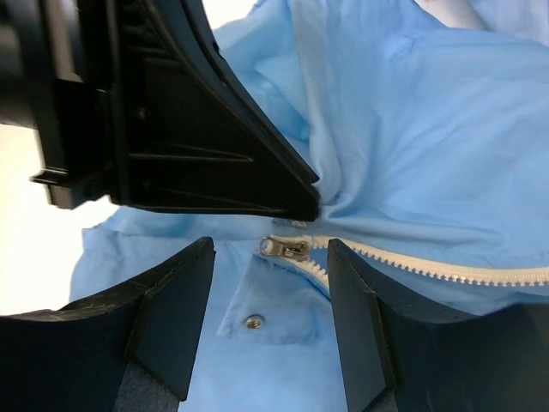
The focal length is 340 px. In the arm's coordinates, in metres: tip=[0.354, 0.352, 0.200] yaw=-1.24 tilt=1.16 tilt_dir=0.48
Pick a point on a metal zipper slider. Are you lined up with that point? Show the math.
Metal zipper slider: at (286, 248)
Spot straight below the gripper: (288, 253)
Gap right in the image ≈ -0.001 m
Gap up in the image ≈ 0.003 m
Image right, in the arm's axes = (cos(yaw), sin(yaw)) = (cos(-1.24), sin(-1.24)) = (0.325, -0.946)
Image up, in the arm's axes = (-sin(yaw), cos(yaw)) = (0.946, 0.325)
Move = gap right * image right + gap up * image up = -0.001 * (0.325, -0.946) + 0.003 * (0.946, 0.325) = (0.003, 0.002) m
Goal = tip + move = (0.354, 0.352) + (0.003, 0.002) = (0.357, 0.354) m
Length of the move = sqrt(0.003^2 + 0.002^2) = 0.004 m
Lined up (within 0.02 m)? 0.004 < 0.02, so yes
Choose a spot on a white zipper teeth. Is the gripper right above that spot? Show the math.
White zipper teeth: at (429, 270)
Spot straight below the gripper: (288, 253)
Gap right in the image ≈ 0.067 m
Gap up in the image ≈ -0.008 m
Image right, in the arm's axes = (cos(yaw), sin(yaw)) = (cos(-1.24), sin(-1.24)) = (0.325, -0.946)
Image up, in the arm's axes = (-sin(yaw), cos(yaw)) = (0.946, 0.325)
Move = gap right * image right + gap up * image up = 0.067 * (0.325, -0.946) + (-0.008) * (0.946, 0.325) = (0.014, -0.066) m
Goal = tip + move = (0.354, 0.352) + (0.014, -0.066) = (0.368, 0.286) m
Length of the move = sqrt(0.014^2 + (-0.066)^2) = 0.067 m
Lined up (within 0.02 m)? 0.067 >= 0.02, so no
